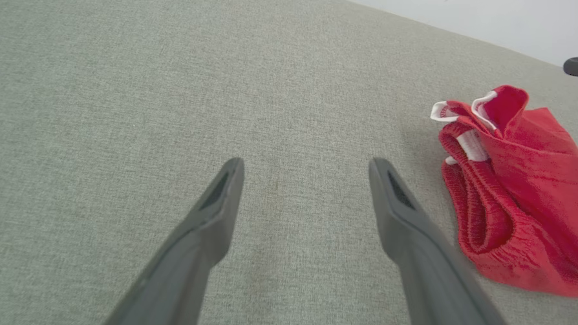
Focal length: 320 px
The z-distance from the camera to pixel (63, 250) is 7.0 in.
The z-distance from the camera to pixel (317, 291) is 7.8 in.
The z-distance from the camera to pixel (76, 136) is 8.2 in.
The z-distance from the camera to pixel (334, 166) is 9.3 in.
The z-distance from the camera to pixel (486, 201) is 8.3 in.
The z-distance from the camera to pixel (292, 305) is 7.5 in.
